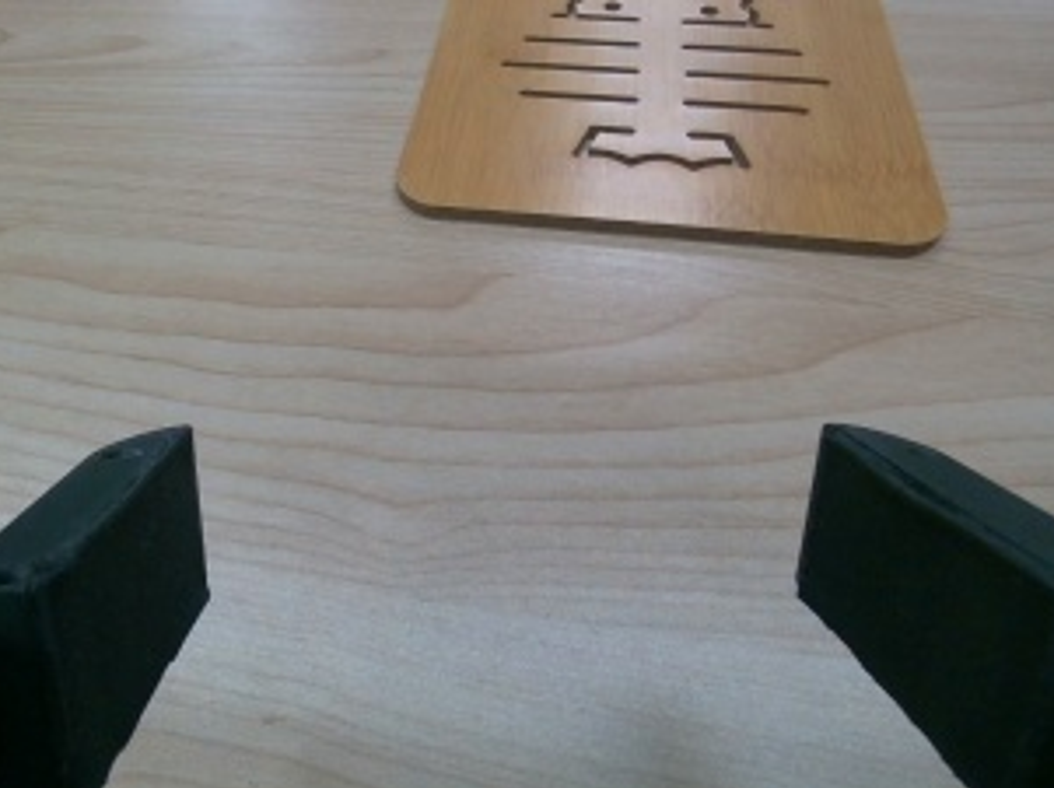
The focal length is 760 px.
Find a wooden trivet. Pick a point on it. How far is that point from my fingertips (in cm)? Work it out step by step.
Where the fingertips would meet: at (499, 478), depth ≈ 11.2 cm
Wooden trivet: at (670, 110), depth ≈ 21.7 cm
Ahead = object depth - fingertip depth = 21.7 - 11.2 = 10.5 cm
Right of the fingertips ≈ 5.8 cm
Down from the fingertips ≈ -9.8 cm
Distance = sqrt(ahead^2 + right^2 + down^2) = sqrt(10.5^2 + 5.8^2 + (-9.8)^2) = 15.5 cm
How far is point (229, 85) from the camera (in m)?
0.240
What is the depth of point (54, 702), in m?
0.066
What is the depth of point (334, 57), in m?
0.247
